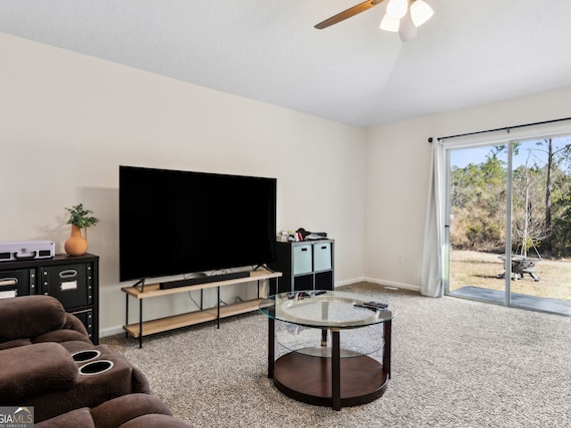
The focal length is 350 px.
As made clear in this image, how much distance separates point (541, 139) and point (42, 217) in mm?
5081

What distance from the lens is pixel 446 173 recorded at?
4.77 metres

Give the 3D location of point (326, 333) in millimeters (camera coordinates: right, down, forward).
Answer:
(303, 874, 2573)

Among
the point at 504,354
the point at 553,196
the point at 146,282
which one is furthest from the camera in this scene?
the point at 553,196

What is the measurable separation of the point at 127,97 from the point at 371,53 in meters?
2.34

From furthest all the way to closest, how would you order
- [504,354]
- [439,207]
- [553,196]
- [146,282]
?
1. [439,207]
2. [553,196]
3. [146,282]
4. [504,354]

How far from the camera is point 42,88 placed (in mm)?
2841

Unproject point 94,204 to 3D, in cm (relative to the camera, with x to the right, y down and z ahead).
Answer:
(-165, -8, 309)

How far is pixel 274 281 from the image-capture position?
419cm

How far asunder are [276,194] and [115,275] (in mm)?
1861

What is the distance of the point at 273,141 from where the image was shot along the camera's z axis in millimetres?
4386

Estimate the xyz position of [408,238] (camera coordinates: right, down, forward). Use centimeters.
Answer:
(179, 35, 507)

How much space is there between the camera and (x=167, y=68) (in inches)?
130

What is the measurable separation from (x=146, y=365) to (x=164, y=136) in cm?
207

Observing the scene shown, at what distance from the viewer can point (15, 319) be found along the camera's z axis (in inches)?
57.9

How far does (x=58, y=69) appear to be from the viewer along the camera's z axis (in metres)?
2.90

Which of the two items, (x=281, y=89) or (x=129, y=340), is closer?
(x=129, y=340)

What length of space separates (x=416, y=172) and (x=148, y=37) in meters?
3.76

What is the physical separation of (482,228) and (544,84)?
1742 mm

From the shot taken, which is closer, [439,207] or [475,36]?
[475,36]

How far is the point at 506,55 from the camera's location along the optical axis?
3.26 m

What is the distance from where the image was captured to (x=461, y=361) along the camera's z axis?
2615 mm
